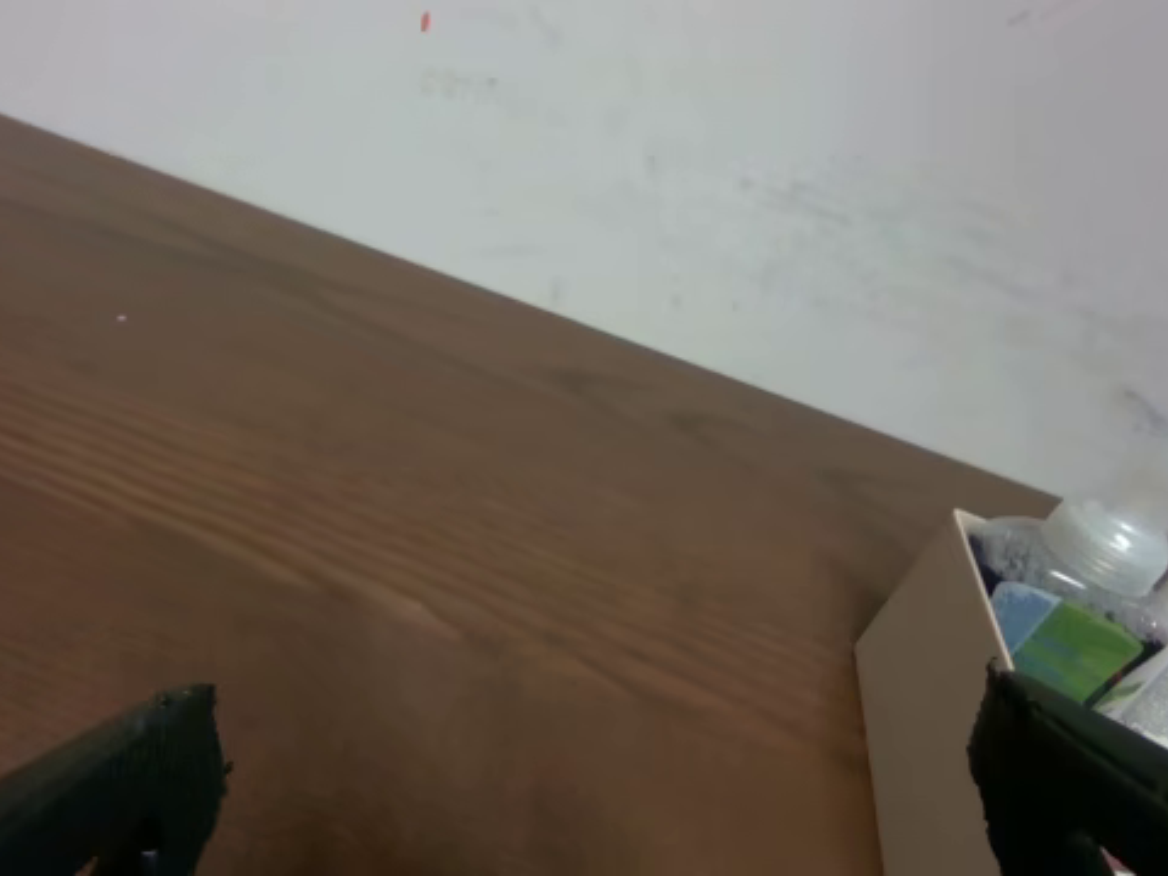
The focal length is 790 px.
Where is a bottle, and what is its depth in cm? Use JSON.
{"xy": [1076, 563], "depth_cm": 29.8}
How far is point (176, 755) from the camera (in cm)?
8.5
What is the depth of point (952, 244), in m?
0.553
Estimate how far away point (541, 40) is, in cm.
52.2
